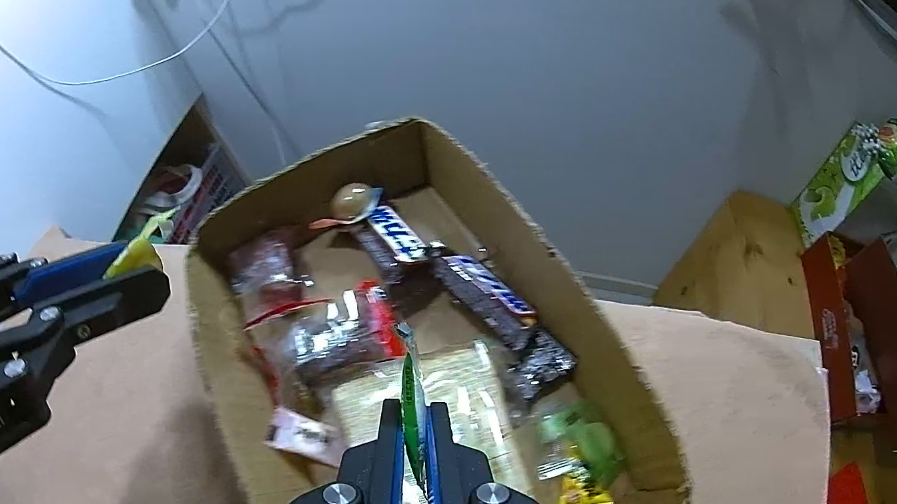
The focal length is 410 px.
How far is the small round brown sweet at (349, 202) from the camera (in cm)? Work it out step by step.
True span ≈ 2.6 cm
Opposite edges: (341, 219), (360, 182)
Apparent span = sqrt((360 - 341)^2 + (219 - 182)^2) = 42 px
Distance = focal length * true span / apparent span = 410 * 2.6 / 42 = 25.4 cm
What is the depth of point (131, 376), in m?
0.254
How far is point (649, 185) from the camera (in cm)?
59.6
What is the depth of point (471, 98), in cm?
54.3
